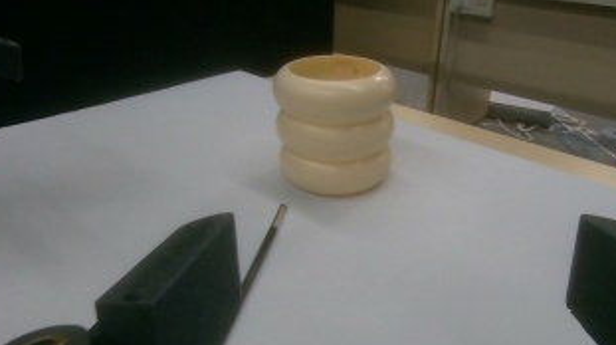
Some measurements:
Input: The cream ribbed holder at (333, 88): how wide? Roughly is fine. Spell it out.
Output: Ten centimetres.
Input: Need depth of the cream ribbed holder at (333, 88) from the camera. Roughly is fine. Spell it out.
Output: Thirty-two centimetres.
